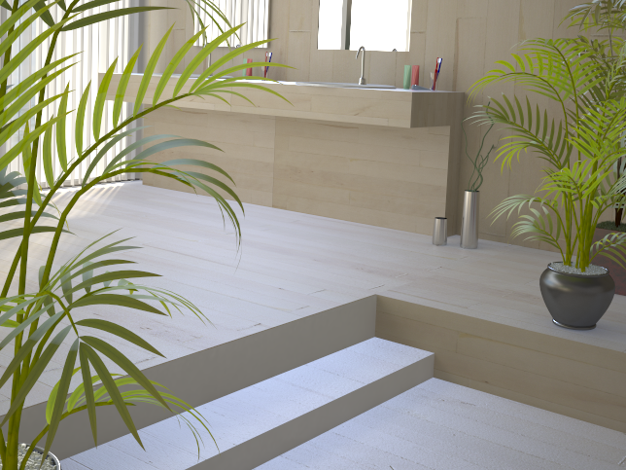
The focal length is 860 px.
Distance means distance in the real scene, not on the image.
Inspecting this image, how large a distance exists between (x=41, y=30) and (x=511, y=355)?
12.0 ft

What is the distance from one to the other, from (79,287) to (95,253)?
2.7 inches

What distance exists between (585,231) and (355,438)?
1.07 metres

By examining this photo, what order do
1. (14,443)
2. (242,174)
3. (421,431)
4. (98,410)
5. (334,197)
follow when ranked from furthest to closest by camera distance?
(242,174) > (334,197) > (421,431) > (98,410) > (14,443)

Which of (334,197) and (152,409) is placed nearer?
(152,409)

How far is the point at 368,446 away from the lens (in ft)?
8.84

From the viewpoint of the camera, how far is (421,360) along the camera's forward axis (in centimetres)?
321

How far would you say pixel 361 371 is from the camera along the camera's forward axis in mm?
3057

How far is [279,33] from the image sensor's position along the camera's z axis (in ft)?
17.3

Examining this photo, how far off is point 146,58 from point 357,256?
2.68m

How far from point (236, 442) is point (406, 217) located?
2461 millimetres

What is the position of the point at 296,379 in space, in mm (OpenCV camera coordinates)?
(-54, 481, 2957)

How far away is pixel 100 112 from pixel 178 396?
1461mm

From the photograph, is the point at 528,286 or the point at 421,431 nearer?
the point at 421,431

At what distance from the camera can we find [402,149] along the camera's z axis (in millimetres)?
4674

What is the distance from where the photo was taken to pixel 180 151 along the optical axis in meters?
5.76

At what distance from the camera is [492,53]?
4.42 meters

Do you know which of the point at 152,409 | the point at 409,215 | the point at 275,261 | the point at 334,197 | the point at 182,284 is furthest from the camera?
the point at 334,197

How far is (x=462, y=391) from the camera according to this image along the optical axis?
125 inches

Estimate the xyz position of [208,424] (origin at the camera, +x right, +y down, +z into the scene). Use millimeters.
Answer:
(-304, 548, 2570)

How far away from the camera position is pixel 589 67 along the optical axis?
281cm

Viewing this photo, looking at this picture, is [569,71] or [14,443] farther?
[569,71]

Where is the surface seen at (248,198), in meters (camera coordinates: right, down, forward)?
(-0.41, -0.23, 5.43)
